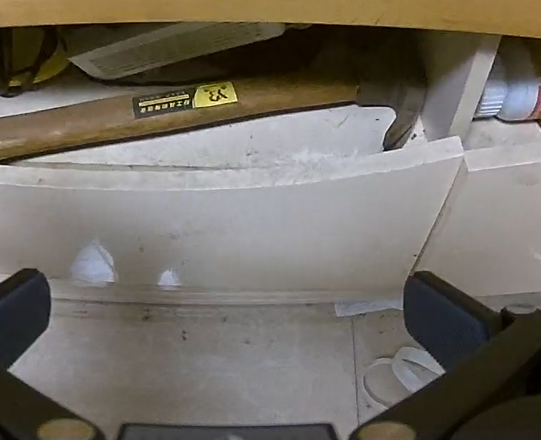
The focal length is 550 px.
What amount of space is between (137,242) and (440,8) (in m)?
0.241

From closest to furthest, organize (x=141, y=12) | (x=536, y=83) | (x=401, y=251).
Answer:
(x=141, y=12)
(x=536, y=83)
(x=401, y=251)

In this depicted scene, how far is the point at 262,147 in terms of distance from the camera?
0.344 metres

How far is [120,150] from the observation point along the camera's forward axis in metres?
0.338

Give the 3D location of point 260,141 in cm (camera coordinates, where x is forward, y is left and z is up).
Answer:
(34.7, 0.6, 5.0)

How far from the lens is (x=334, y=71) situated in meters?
0.357

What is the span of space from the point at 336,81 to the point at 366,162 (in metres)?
0.067

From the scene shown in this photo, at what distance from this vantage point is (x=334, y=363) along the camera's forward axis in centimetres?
37.8

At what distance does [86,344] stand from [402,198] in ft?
0.803

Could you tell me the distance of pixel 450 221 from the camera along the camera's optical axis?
339 mm

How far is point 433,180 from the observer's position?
0.319 metres

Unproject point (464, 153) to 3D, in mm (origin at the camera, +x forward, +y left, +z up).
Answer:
(303, -113, 36)

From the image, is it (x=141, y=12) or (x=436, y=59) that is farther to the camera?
(x=436, y=59)

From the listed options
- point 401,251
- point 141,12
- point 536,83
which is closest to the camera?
point 141,12

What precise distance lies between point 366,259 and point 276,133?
10.8 cm

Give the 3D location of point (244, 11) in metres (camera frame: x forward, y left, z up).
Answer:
(0.225, 0.011, 0.090)

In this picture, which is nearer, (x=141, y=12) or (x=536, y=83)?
(x=141, y=12)

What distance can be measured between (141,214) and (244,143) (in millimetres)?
79

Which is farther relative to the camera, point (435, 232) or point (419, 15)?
point (435, 232)

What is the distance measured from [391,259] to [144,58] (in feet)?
0.719

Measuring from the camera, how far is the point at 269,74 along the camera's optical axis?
355 millimetres

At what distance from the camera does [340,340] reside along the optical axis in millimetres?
389

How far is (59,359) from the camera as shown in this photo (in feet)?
1.218
